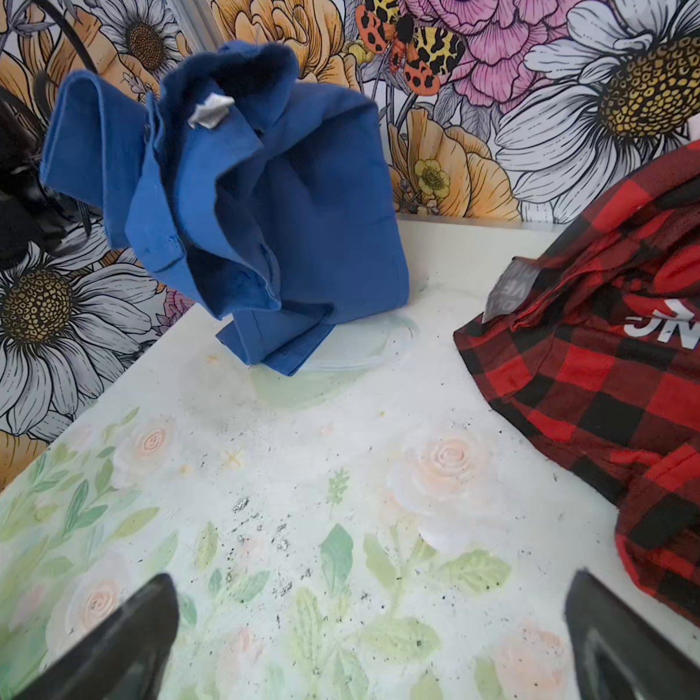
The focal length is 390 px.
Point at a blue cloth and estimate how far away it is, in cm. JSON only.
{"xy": [286, 212], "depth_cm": 39.3}
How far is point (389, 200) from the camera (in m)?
0.43
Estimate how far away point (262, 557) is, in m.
0.36
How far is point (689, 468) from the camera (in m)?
0.26
